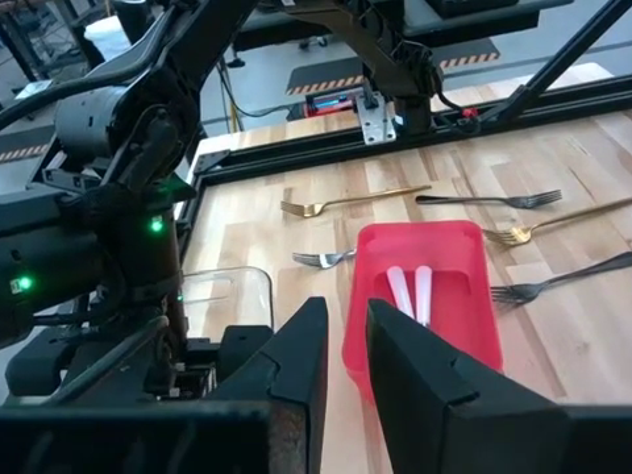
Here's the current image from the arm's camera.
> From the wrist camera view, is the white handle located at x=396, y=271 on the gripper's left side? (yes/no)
No.
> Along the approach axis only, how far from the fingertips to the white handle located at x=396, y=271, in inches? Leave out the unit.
14
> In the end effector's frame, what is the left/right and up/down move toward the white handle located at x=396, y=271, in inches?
right 4; down 6
